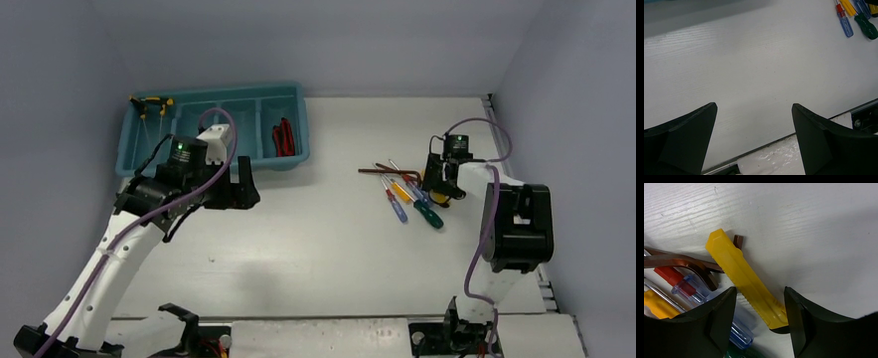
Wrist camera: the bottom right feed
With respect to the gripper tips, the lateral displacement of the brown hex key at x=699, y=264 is 0.054 m left.
